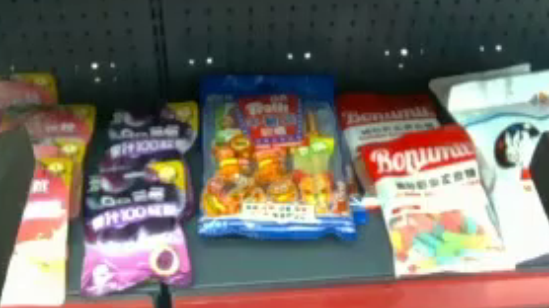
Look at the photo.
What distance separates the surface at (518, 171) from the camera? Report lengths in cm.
I'd estimate 69.5cm.

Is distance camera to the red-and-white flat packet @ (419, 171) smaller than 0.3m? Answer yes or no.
No.

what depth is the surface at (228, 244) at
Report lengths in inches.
Approximately 25.5in.

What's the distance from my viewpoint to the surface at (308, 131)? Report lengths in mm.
Estimated at 726mm.

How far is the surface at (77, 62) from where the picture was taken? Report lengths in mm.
The depth is 750mm.

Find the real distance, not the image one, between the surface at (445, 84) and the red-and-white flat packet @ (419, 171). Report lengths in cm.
It comes to 14.6cm.

